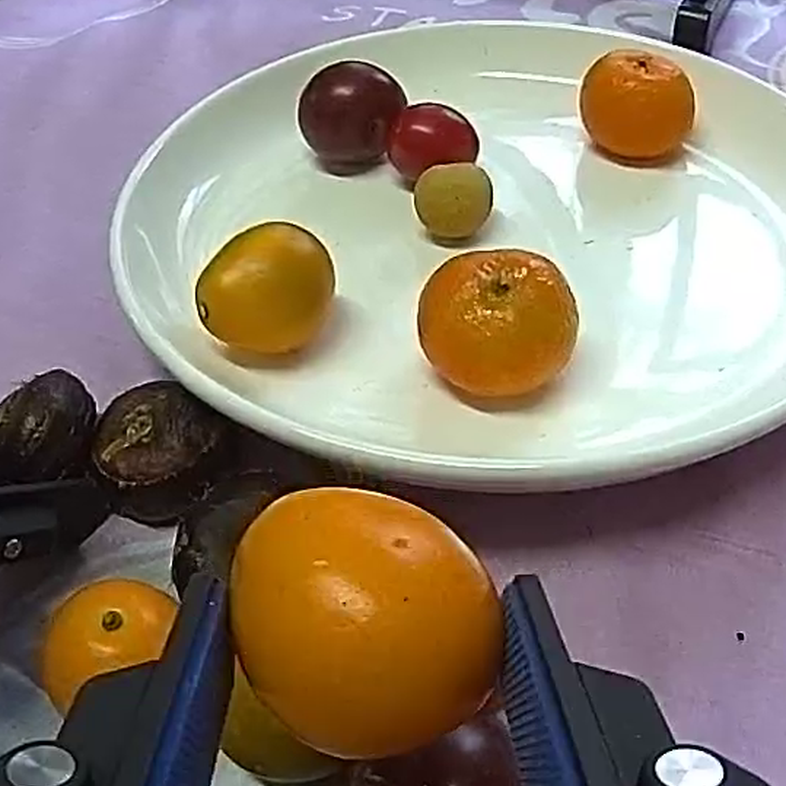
The orange tomato seen at (366,620) and the white oval plate seen at (731,279) sit about eight inches from each other.
The distance between the lens and the white oval plate seen at (731,279) is eleven inches.
